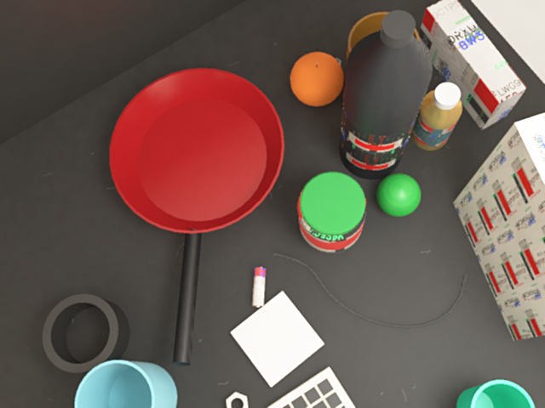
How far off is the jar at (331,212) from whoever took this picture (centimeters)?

70.4

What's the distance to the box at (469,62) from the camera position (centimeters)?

77.0

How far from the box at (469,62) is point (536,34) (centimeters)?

112.1

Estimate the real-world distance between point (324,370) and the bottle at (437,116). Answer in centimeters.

34.6

